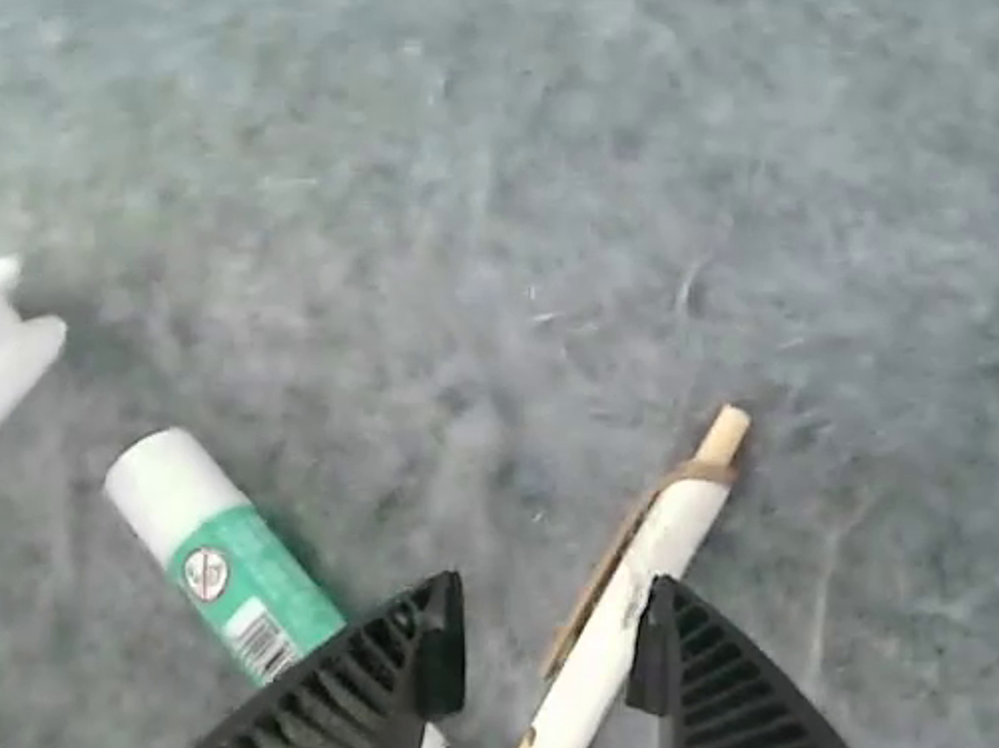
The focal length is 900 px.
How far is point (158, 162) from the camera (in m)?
0.20
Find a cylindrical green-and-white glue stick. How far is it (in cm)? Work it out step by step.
Pixel: (186, 509)
Edge pixels: (180, 583), (261, 517)
Apparent span = sqrt((261 - 180)^2 + (583 - 517)^2) = 104 px
Physical span: about 2.0 cm
Depth = focal length * physical span / apparent span = 900 * 2.0 / 104 = 17.3 cm
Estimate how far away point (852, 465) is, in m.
0.16
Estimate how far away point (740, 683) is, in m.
0.11
